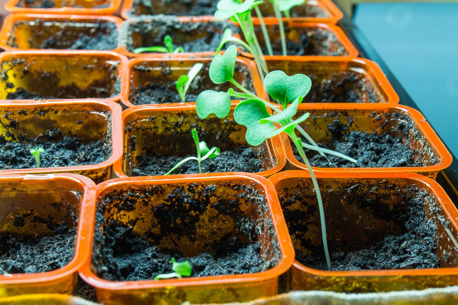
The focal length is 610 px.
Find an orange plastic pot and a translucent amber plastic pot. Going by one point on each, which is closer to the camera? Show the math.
Orange plastic pot: pixel (200, 237), depth ≈ 22.2 cm
Translucent amber plastic pot: pixel (180, 140), depth ≈ 26.0 cm
Comparison: 22.2 < 26.0
Answer: orange plastic pot
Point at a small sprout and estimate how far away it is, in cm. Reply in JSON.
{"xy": [200, 153], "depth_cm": 23.5}
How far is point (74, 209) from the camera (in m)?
0.215
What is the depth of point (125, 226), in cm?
21.4
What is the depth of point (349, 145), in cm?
25.9
